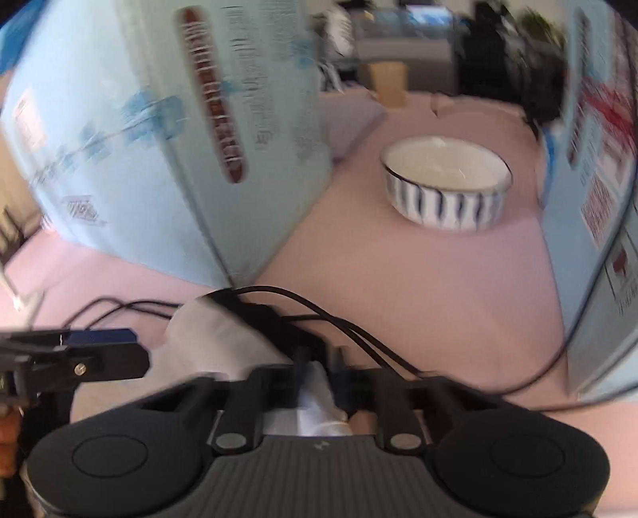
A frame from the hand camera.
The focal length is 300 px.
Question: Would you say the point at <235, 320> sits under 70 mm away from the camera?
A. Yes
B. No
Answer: B.

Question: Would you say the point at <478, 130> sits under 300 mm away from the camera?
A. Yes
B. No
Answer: B.

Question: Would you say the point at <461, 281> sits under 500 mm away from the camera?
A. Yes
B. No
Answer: A.

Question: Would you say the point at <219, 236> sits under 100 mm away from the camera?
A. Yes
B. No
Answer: B.

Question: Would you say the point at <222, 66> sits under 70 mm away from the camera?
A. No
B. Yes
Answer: A.

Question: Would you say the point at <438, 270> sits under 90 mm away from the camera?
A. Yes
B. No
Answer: B.

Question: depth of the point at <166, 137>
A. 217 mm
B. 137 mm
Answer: B.

